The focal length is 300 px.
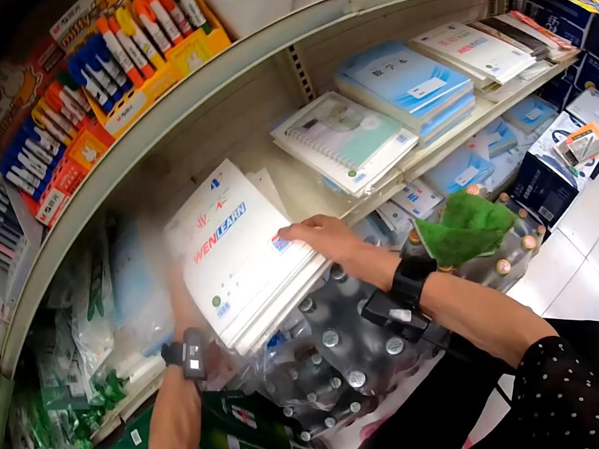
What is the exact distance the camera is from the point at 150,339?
439mm

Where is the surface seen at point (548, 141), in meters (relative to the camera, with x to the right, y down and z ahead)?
(0.621, -0.240, 0.541)

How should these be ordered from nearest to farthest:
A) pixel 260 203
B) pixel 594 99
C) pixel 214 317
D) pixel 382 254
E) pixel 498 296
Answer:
pixel 498 296 → pixel 382 254 → pixel 214 317 → pixel 260 203 → pixel 594 99

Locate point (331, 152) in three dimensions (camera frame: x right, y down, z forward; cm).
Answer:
(5.6, -13.5, 54.2)

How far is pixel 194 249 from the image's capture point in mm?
451

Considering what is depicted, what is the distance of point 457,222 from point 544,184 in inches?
15.38

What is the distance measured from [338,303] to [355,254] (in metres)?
0.181

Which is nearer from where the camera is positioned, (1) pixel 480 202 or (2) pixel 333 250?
(2) pixel 333 250

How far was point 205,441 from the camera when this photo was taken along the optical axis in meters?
0.393

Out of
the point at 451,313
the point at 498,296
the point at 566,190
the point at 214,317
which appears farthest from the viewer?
the point at 566,190

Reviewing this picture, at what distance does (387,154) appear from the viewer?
51.0 centimetres

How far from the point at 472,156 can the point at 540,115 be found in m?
0.422

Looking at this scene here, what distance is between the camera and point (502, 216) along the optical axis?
1.250ft

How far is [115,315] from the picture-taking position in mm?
439

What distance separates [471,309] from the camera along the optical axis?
24.2cm

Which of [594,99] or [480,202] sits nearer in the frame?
[480,202]

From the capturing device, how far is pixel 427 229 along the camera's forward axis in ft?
1.506

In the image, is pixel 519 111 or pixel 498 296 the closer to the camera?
pixel 498 296

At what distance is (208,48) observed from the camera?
276mm

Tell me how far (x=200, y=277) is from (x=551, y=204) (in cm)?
82.3

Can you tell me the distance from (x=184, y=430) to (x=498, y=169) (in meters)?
1.019

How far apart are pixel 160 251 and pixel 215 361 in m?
0.392

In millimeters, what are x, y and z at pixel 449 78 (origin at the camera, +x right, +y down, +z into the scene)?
(286, -310, 497)
